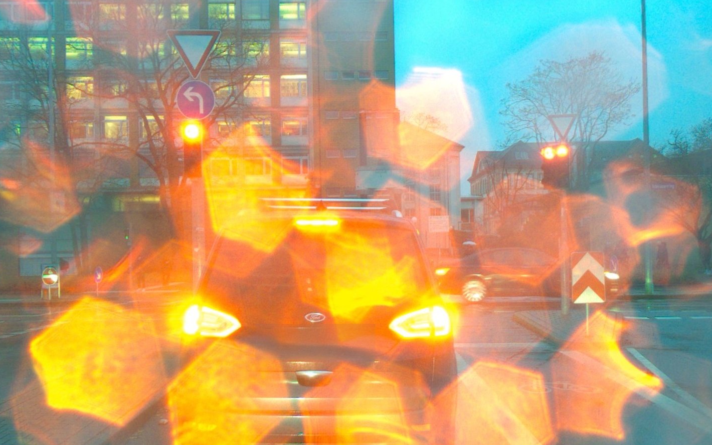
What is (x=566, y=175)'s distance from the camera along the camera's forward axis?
40.8 ft

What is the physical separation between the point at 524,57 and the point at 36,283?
65.8ft

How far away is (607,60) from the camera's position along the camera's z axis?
1516 centimetres

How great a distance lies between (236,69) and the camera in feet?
41.7

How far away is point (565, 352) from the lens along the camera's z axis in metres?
12.3

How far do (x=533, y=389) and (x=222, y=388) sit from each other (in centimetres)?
860

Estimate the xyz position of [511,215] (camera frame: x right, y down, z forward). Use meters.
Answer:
(2.44, -0.11, 12.56)

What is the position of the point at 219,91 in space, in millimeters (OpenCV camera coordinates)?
(-2131, -1950, 12687)

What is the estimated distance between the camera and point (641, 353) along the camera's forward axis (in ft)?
39.3

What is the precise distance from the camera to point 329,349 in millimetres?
4649

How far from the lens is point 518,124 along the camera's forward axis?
15.6m

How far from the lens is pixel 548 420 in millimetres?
12157

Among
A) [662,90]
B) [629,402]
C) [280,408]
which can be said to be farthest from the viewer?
[662,90]

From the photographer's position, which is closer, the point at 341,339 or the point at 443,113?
the point at 341,339

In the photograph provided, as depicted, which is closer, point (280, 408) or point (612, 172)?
point (280, 408)

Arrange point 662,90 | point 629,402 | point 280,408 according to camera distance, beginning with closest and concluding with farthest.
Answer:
point 280,408 < point 629,402 < point 662,90

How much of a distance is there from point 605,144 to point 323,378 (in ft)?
39.3

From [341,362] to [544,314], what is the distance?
8.34 m

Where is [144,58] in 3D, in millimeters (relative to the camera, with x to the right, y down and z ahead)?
(-3233, -2386, 12478)

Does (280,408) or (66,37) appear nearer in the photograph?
(280,408)

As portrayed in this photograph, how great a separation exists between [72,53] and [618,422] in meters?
9.71

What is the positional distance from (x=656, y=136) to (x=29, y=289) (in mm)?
21933

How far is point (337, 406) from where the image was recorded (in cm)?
456
